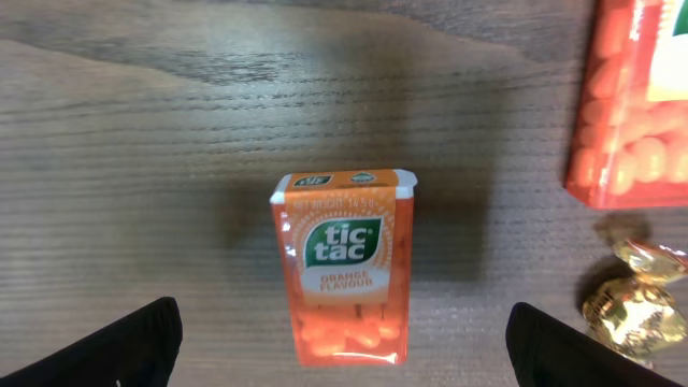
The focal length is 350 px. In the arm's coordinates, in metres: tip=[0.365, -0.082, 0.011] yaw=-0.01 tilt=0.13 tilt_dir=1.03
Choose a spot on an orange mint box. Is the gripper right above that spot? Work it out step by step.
Orange mint box: at (344, 273)
Spot straight below the gripper: (337, 306)
Error right in the image ≈ 0.003 m
Error up in the image ≈ 0.011 m
Image right, in the arm's axes = (cos(yaw), sin(yaw)) = (cos(-0.01), sin(-0.01)) = (1.000, -0.010)
Image up, in the arm's axes = (-sin(yaw), cos(yaw)) = (0.010, 1.000)
Move = error right × image right + error up × image up = 0.003 × (1.000, -0.010) + 0.011 × (0.010, 1.000) = (0.003, 0.011) m
Goal = tip + move = (0.365, -0.082) + (0.003, 0.011) = (0.368, -0.071) m
Length of the move = √(0.003² + 0.011²) = 0.011 m
Lined up (within 0.02 m)? 0.011 < 0.02, so yes
